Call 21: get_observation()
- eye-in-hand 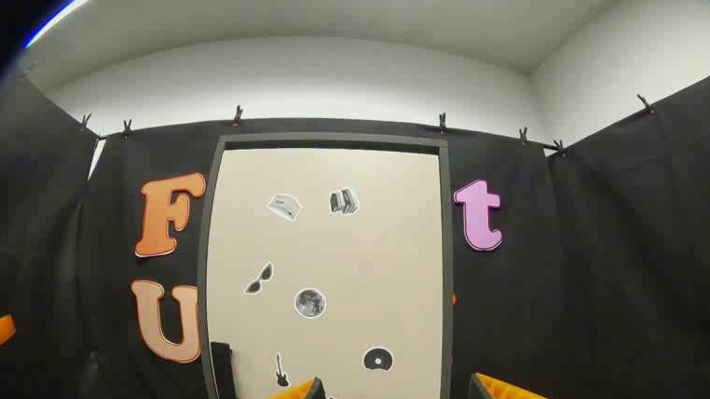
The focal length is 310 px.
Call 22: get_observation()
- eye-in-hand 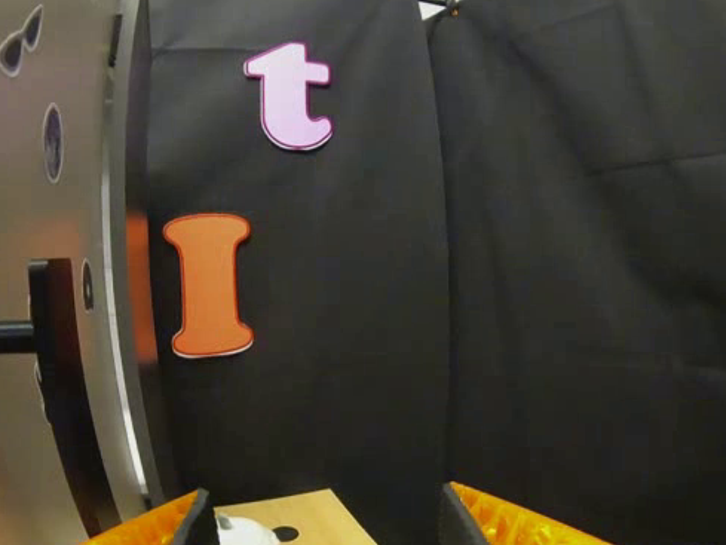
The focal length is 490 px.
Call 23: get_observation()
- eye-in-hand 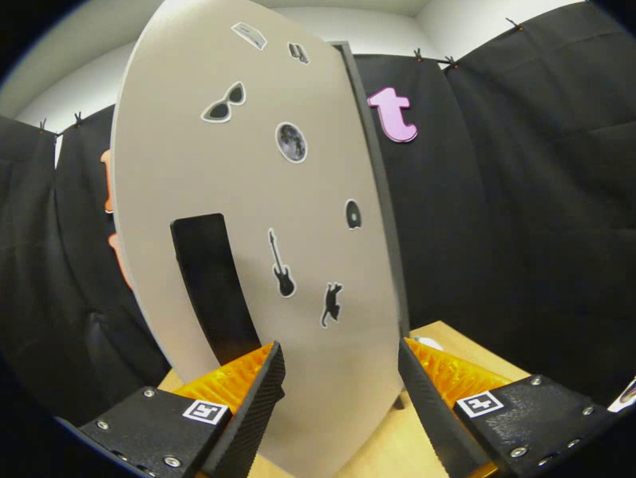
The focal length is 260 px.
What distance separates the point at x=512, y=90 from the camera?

Approximately 674 millimeters.

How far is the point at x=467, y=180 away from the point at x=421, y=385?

Roughly 1228 millimeters.

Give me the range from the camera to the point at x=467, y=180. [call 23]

1051 millimeters, roughly.

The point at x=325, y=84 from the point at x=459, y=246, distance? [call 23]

I'd say 1044 millimeters.

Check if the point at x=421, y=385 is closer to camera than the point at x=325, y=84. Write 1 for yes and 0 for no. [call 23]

1

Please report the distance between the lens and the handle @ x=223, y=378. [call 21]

Maybe 356 millimeters.

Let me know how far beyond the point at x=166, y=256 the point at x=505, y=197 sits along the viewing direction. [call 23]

794 millimeters, approximately.

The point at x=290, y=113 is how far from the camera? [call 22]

I'd estimate 1089 millimeters.

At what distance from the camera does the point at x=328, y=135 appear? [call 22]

I'd say 1129 millimeters.

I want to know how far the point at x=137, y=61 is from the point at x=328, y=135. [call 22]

688 millimeters

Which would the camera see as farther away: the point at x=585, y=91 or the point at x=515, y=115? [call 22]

The point at x=515, y=115 sits farther back.

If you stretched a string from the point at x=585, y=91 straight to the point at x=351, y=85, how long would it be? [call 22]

Estimated: 595 millimeters.

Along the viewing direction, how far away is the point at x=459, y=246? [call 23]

That's 1079 millimeters.

